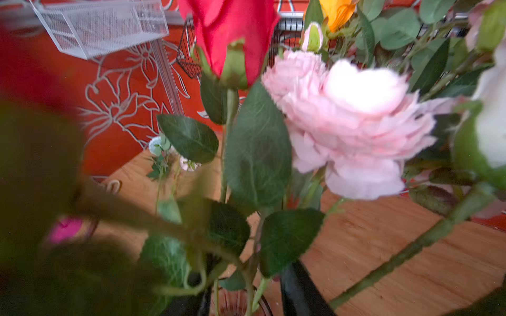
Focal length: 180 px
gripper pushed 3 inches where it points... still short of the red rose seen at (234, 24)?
nope
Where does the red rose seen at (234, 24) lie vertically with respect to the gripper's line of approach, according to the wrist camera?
4.0 inches up
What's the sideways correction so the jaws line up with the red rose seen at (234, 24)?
0.3 inches left
